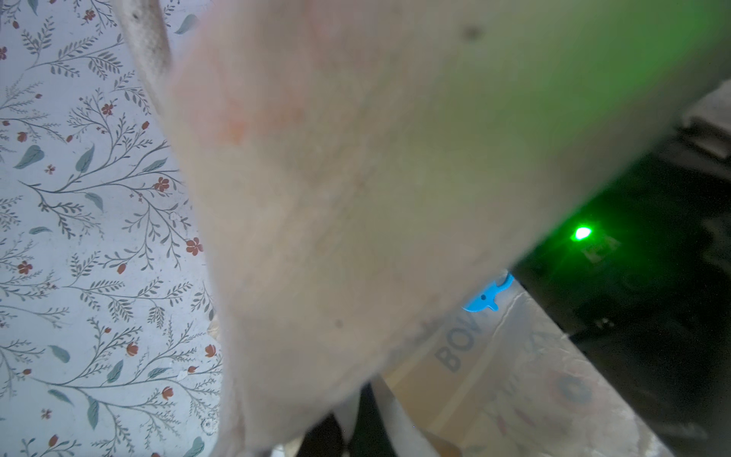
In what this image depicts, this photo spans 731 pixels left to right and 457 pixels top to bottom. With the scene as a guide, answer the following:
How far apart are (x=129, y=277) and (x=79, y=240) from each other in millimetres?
69

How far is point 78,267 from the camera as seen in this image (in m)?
0.278

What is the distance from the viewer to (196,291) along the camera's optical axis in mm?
277

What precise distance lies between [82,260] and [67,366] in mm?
104

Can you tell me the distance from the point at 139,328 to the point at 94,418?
0.094 metres

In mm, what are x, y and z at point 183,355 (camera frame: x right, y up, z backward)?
(-173, -128, -270)

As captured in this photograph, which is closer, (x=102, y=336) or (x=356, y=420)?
(x=356, y=420)

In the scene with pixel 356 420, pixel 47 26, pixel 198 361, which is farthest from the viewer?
pixel 47 26

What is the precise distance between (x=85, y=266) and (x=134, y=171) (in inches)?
4.33

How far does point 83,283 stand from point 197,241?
127mm

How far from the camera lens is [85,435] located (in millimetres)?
261

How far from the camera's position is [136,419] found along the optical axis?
0.263m

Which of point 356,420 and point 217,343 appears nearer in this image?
point 356,420

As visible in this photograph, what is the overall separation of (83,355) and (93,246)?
0.107 meters

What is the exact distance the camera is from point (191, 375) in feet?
0.879

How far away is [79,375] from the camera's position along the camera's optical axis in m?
0.267

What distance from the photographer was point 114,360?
0.881 ft

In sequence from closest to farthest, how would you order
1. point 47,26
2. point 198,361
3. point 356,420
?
point 356,420 → point 198,361 → point 47,26

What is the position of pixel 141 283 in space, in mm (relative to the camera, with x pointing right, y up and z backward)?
(-222, -58, -277)

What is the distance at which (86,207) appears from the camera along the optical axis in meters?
0.285

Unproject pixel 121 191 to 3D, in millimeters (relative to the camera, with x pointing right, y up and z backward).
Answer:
(-253, 37, -287)

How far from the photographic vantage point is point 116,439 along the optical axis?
0.261 metres

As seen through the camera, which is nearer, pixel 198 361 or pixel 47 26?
pixel 198 361
